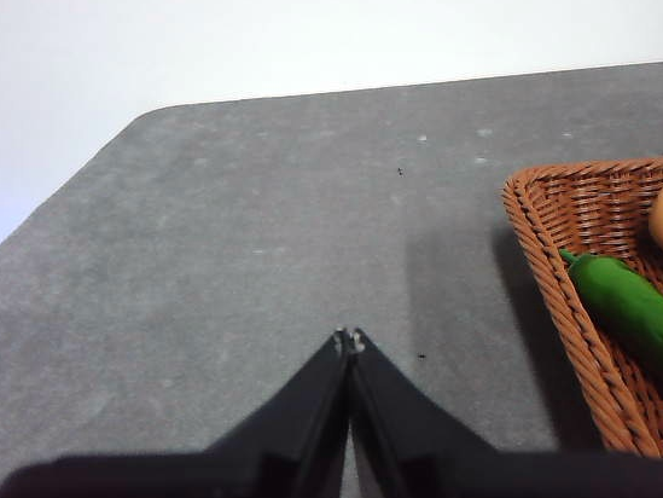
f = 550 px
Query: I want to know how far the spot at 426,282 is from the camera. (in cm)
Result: 36.7 cm
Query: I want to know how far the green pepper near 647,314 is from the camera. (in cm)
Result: 25.5 cm
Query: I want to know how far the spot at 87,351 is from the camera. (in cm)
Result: 34.5 cm
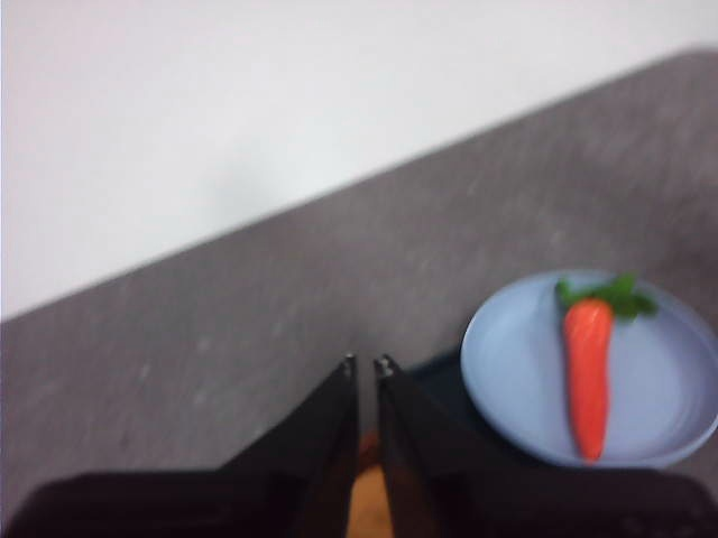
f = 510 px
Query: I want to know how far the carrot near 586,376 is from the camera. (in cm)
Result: 43.9 cm
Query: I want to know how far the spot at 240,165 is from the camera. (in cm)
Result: 67.7 cm
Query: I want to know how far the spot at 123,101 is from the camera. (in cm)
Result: 58.7 cm
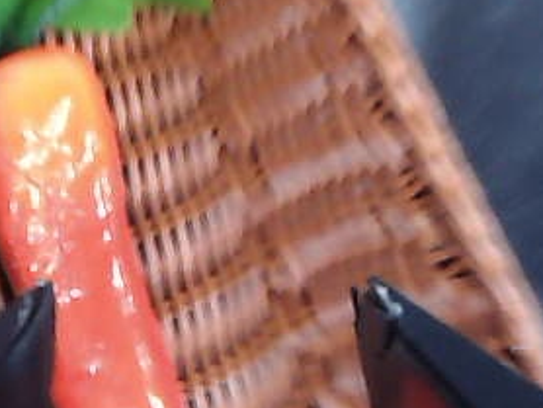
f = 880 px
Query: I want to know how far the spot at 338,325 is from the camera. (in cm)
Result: 25.0 cm
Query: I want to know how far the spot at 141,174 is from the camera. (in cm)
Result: 25.1 cm
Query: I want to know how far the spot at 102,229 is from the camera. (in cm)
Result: 20.6 cm
